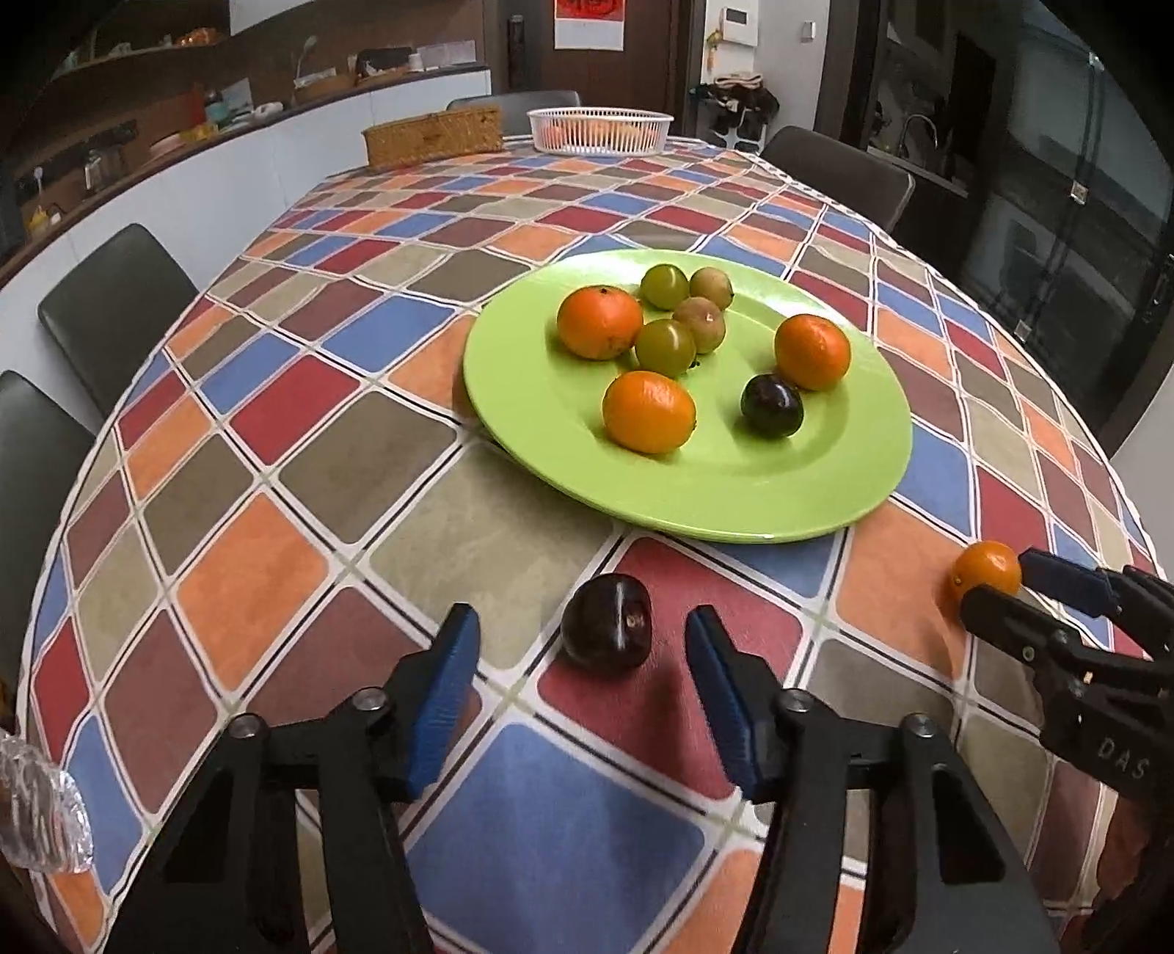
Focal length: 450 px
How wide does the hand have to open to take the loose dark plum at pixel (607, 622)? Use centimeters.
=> Approx. 2.6 centimeters
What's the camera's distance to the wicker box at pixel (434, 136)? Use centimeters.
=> Approx. 58.0 centimeters
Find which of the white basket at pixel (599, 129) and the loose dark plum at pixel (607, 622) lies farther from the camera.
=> The white basket
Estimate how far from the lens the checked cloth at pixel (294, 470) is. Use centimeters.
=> Approx. 17.7 centimeters
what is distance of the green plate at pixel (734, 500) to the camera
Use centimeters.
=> Approx. 14.9 centimeters
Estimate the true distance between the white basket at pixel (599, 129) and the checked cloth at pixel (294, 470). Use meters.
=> Approx. 0.703 meters
